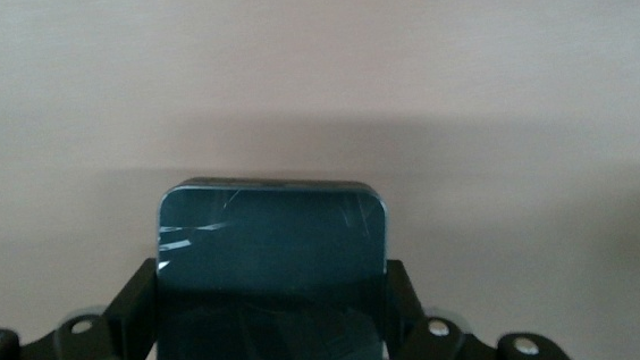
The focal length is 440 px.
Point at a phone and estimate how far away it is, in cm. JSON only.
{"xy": [271, 266], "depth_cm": 13.8}
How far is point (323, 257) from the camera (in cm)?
13.8
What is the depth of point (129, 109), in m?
0.202
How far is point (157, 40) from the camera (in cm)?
20.1
